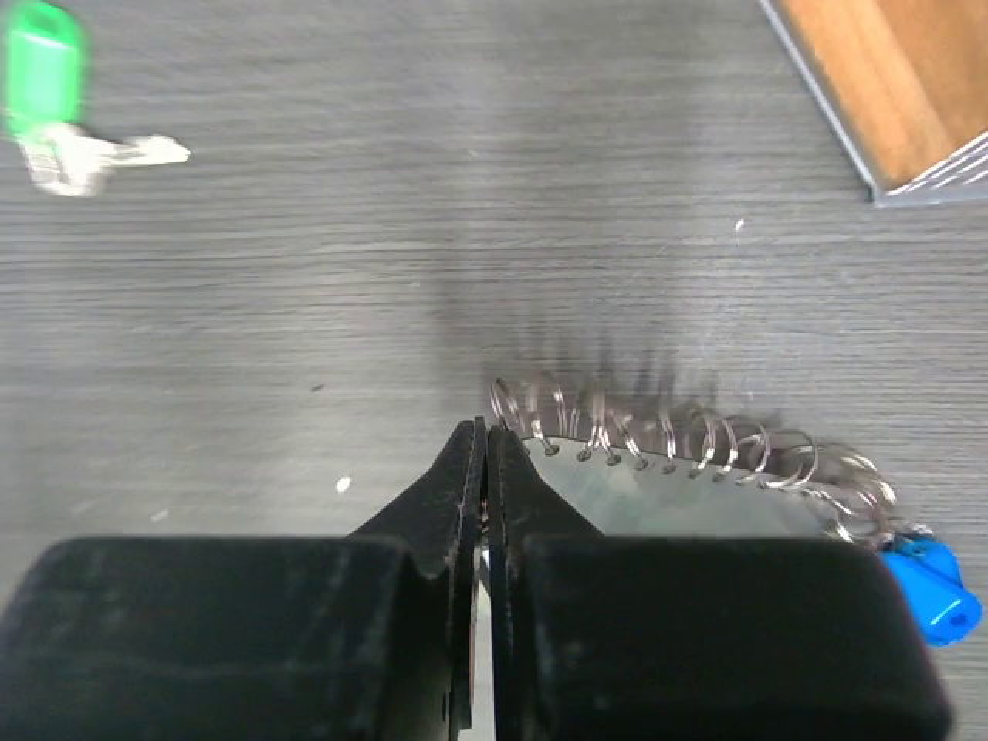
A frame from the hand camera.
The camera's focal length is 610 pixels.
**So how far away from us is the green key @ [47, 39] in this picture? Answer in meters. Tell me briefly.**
The depth is 0.202 meters.

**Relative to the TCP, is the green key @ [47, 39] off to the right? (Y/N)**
N

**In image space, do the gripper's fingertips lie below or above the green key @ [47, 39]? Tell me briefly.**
The gripper's fingertips appear below the green key @ [47, 39] in the picture.

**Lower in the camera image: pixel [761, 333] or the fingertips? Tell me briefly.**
In the camera image, the fingertips appear lower than pixel [761, 333].

